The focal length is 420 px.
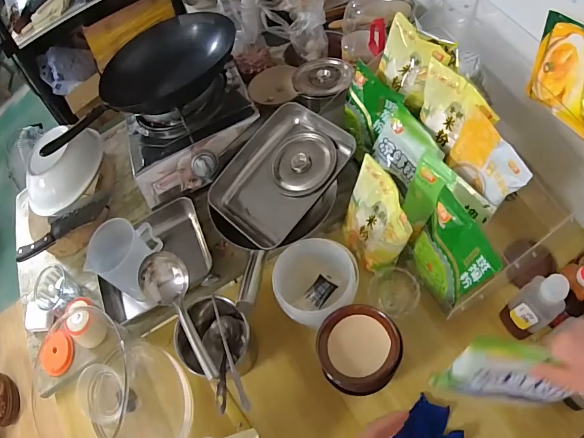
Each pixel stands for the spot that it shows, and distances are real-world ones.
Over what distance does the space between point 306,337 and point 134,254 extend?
357 mm

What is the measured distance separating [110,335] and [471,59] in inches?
33.39

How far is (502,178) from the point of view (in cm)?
56.9

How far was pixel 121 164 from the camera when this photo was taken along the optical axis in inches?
41.17

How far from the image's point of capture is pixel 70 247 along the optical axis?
0.907 m

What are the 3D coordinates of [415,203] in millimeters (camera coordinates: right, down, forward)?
(210, -27, 698)

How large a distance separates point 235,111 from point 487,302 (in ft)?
2.186

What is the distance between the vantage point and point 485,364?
33.8 cm

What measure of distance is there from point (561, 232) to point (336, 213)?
1.575 feet

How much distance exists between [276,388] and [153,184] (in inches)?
19.08

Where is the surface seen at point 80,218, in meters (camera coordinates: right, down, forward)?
(-0.491, -0.011, 0.872)

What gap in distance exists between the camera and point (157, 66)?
35.37 inches

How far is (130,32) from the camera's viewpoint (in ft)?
6.929

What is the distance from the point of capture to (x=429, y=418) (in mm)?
615

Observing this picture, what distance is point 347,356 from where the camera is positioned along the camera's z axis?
23.30 inches

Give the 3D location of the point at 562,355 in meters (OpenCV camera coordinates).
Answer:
(0.217, 0.114, 0.278)

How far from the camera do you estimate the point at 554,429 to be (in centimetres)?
57.4

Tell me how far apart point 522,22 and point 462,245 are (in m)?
0.471
